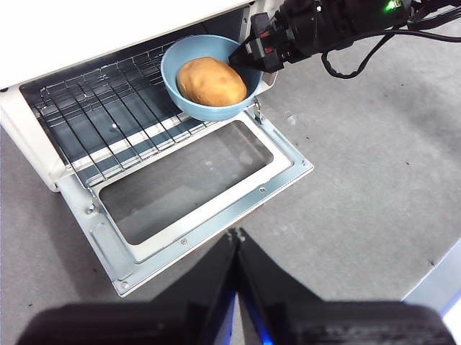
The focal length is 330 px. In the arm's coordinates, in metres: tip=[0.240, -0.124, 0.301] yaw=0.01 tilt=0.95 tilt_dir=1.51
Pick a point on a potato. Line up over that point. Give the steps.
Potato: pixel (209, 82)
Spot straight below the gripper: below the picture
Error right in the picture ≈ -0.018 m
Error up in the picture ≈ 0.270 m
Picture right, in the arm's axes = (cos(yaw), sin(yaw)) = (cos(0.01), sin(0.01)) = (1.000, 0.010)
Picture up, in the arm's axes = (-sin(yaw), cos(yaw)) = (-0.010, 1.000)
Move = error right · picture right + error up · picture up = -0.018 · (1.000, 0.010) + 0.270 · (-0.010, 1.000) = (-0.021, 0.270) m
Goal = tip + move = (0.240, -0.124) + (-0.021, 0.270) = (0.219, 0.146) m
Length of the move = √((-0.021)² + 0.270²) = 0.271 m
Lined up already (within 0.02 m)? 0.271 ≥ 0.02, so no
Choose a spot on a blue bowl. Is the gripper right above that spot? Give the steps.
Blue bowl: pixel (199, 46)
Spot straight below the gripper: below the picture
Error right in the picture ≈ -0.034 m
Error up in the picture ≈ 0.331 m
Picture right, in the arm's axes = (cos(yaw), sin(yaw)) = (cos(0.01), sin(0.01)) = (1.000, 0.010)
Picture up, in the arm's axes = (-sin(yaw), cos(yaw)) = (-0.010, 1.000)
Move = error right · picture right + error up · picture up = -0.034 · (1.000, 0.010) + 0.331 · (-0.010, 1.000) = (-0.037, 0.331) m
Goal = tip + move = (0.240, -0.124) + (-0.037, 0.331) = (0.203, 0.207) m
Length of the move = √((-0.037)² + 0.331²) = 0.333 m
Lined up (within 0.02 m)? 0.333 ≥ 0.02, so no
